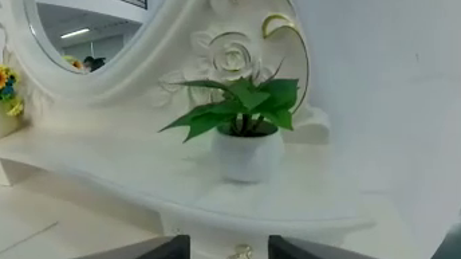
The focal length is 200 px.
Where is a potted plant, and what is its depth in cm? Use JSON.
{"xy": [249, 112], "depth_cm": 12.9}
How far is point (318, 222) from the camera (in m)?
0.125
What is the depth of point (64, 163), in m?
0.200
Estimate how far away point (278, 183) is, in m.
0.169
